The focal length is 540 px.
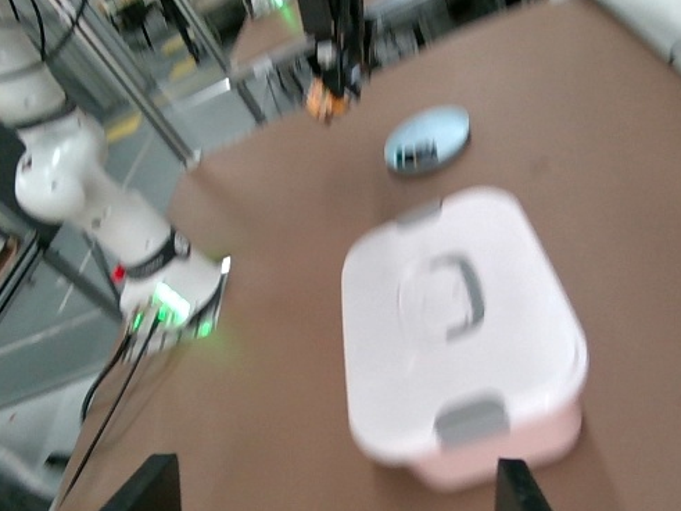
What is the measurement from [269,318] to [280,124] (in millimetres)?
773

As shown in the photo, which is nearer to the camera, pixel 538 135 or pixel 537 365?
pixel 537 365

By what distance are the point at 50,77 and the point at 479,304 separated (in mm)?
712

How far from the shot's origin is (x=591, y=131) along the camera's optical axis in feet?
2.957

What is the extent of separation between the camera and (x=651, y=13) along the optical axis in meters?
1.064

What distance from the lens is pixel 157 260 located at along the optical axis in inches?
39.42

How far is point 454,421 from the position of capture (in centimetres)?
48.0

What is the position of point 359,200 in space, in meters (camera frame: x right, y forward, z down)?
(0.040, 1.084, -0.110)

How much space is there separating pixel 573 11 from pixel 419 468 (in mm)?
1143

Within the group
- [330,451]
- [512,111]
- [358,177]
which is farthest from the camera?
[358,177]

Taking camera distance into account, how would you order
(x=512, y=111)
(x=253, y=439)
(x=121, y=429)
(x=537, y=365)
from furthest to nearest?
(x=512, y=111) → (x=121, y=429) → (x=253, y=439) → (x=537, y=365)

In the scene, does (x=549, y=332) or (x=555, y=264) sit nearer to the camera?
(x=549, y=332)

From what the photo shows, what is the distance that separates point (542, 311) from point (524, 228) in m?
0.128

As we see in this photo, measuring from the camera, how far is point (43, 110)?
2.691ft

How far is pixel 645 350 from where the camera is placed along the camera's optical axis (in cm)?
58.6

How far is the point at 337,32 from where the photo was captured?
0.690 meters

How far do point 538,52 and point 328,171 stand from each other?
1.763 feet

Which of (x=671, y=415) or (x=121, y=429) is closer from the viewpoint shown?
(x=671, y=415)

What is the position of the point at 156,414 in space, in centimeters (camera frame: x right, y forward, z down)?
(-31.1, 91.9, 26.9)

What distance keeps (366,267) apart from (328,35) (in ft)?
0.978

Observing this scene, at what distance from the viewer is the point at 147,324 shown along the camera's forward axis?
106.8 centimetres

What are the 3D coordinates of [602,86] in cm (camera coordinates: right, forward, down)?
(49.0, 97.6, -31.6)

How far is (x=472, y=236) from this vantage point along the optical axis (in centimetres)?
63.4
